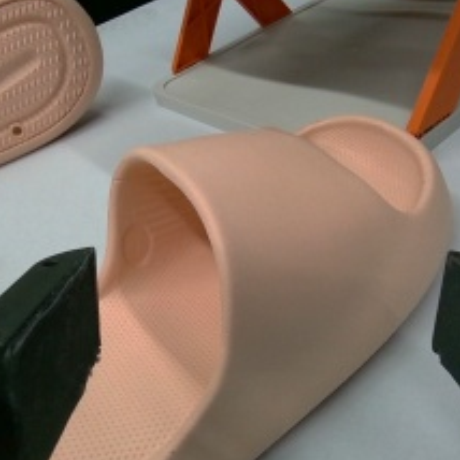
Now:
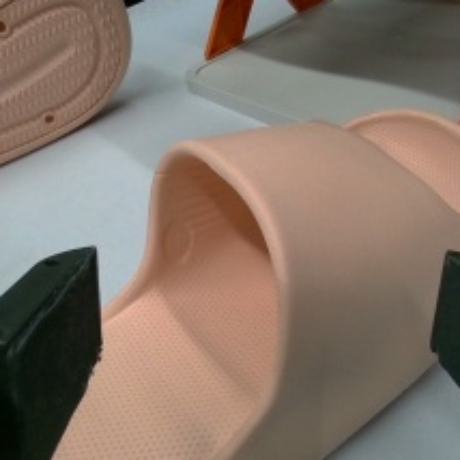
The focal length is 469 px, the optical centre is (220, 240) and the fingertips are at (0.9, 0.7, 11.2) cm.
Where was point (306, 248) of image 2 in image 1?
[248, 245]
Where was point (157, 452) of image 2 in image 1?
[115, 441]
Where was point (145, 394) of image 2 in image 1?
[104, 388]
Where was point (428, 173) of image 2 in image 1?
[375, 174]
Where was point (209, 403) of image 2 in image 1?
[165, 393]
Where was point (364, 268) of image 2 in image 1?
[304, 262]
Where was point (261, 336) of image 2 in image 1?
[218, 333]
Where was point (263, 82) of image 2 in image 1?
[227, 94]
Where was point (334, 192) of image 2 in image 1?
[275, 193]
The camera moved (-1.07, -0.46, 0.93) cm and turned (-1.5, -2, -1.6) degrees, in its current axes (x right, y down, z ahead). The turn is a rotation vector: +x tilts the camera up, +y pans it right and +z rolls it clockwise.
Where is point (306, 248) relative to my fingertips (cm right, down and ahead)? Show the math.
Same point in image 1: (248, 245)
Lens distortion: small
Without the rotation = (248, 245) rotated by (1.5, 2, 1.6) degrees = (264, 234)
Disparity in x = 264 − 306 = -42 px
Pixels from centre = 264 − 220 = 44 px
Depth = (focal length × move right − pixels from centre × move ahead) ÷ disparity = (469 × (-1.07) − 44 × 0.93) ÷ (-42) = (-501.83 − 40.92) ÷ (-42) = -542.75 ÷ (-42) = 12.9 cm
Right of the camera = (x − centre x) × depth ÷ focal length = (306 − 220) × 12.9 ÷ 469 = 2.4 cm
Down from the camera = (y − centre y) × depth ÷ focal length = (248 − 240) × 12.9 ÷ 469 = 0.2 cm
From the fingertips = (right, down, depth) − fingertips = (2.4, 0.2, 12.9) − (0.9, 0.7, 11.2) = (1.5, -0.5, 1.7) cm
Between the fingers? no
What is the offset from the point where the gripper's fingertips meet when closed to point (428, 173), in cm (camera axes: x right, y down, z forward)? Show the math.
Same point in image 1: (375, 174)
Lens distortion: small
Without the rotation = (375, 174) rotated by (1.5, 2, 1.6) degrees = (396, 165)
Disparity in x = 396 − 428 = -32 px
Pixels from centre = 396 − 220 = 176 px
Depth = (focal length × move right − pixels from centre × move ahead) ÷ disparity = (469 × (-1.07) − 176 × 0.93) ÷ (-32) = (-501.83 − 163.68) ÷ (-32) = -665.51 ÷ (-32) = 20.8 cm
Right of the camera = (x − centre x) × depth ÷ focal length = (428 − 220) × 20.8 ÷ 469 = 9.2 cm
Down from the camera = (y − centre y) × depth ÷ focal length = (173 − 240) × 20.8 ÷ 469 = -3.0 cm
From the fingertips = (right, down, depth) − fingertips = (9.2, -3.0, 20.8) − (0.9, 0.7, 11.2) = (8.3, -3.7, 9.6) cm
Between the fingers? no
